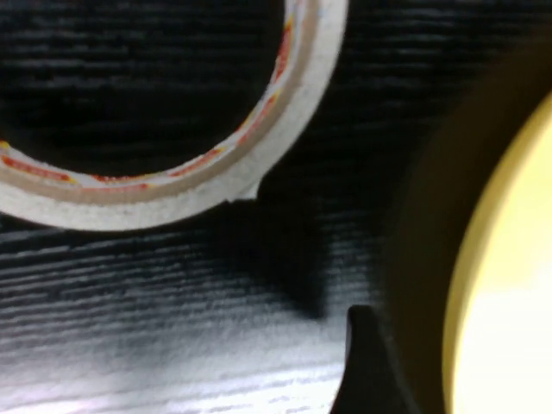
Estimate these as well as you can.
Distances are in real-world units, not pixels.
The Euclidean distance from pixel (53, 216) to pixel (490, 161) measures 10.8 cm.
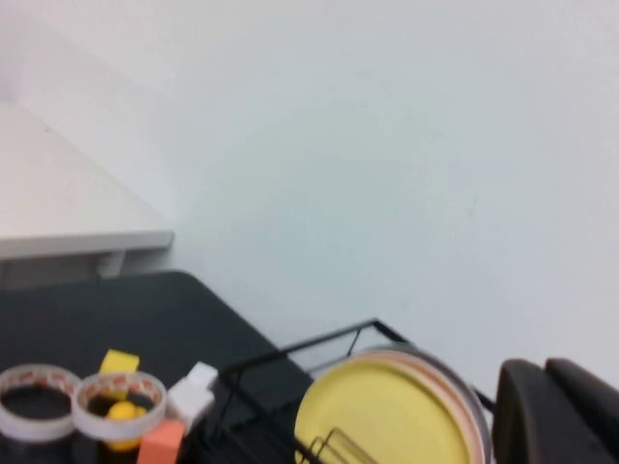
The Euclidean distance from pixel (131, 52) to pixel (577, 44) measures 71.2 cm.
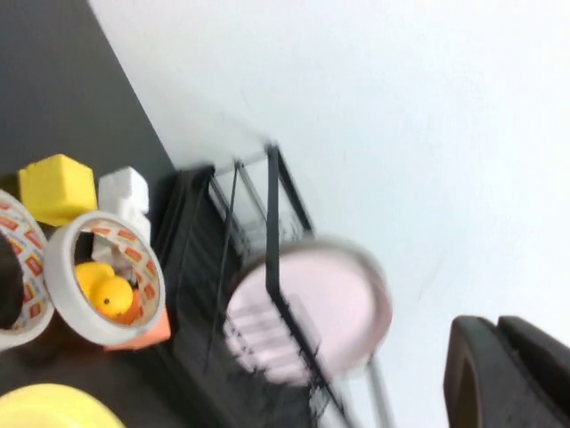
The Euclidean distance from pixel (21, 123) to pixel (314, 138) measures 37.4 cm.
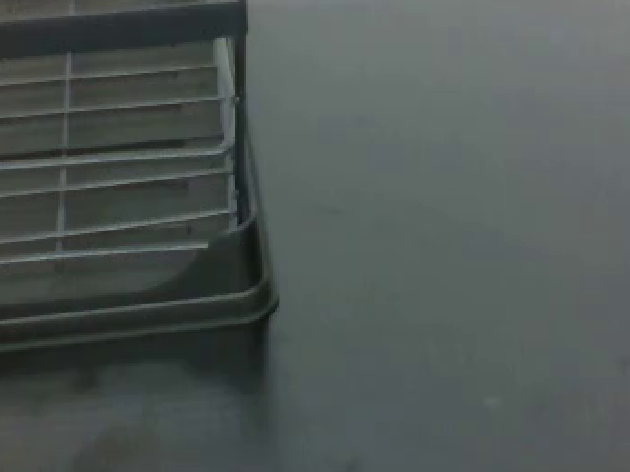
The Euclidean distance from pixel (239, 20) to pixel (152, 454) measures 14.1 cm.
